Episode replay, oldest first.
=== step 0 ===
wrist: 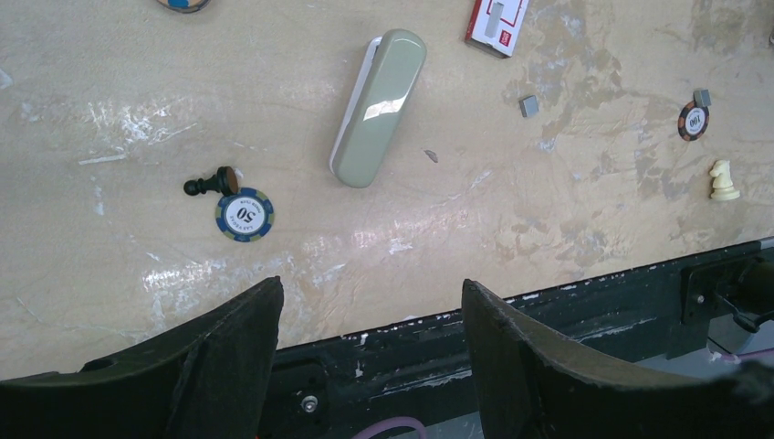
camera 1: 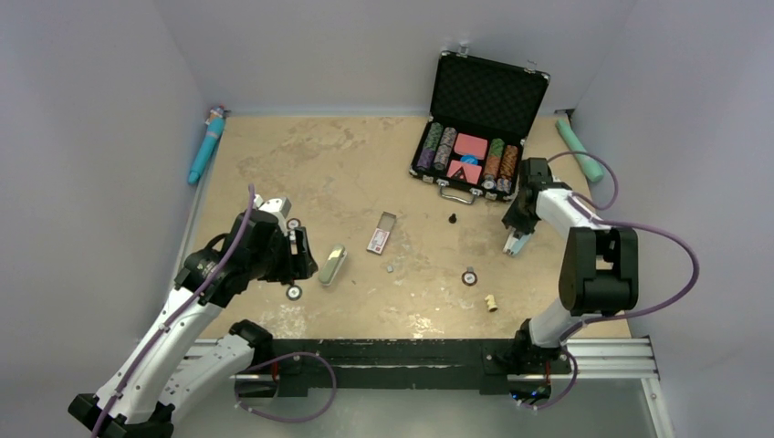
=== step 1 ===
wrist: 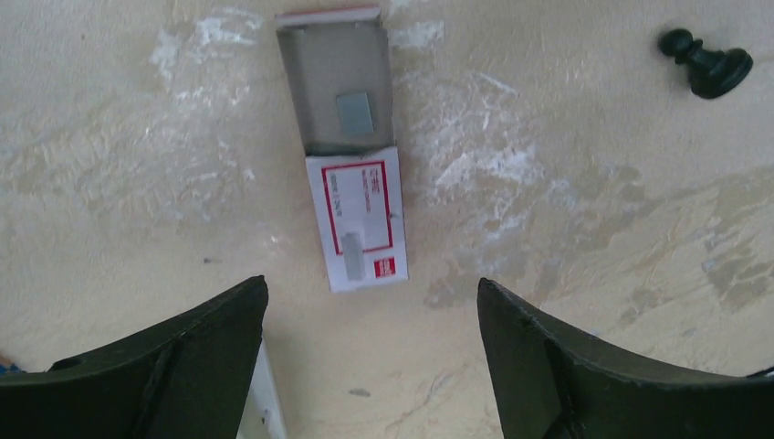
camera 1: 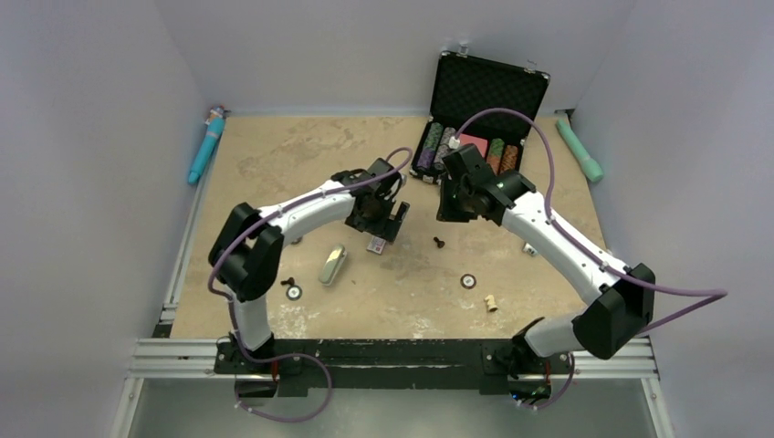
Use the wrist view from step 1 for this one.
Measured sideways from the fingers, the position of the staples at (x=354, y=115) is 0.7 cm left.
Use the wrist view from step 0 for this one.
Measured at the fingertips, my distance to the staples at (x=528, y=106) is 25.2 cm.
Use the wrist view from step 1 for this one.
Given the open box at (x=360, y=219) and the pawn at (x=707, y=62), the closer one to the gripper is the open box.
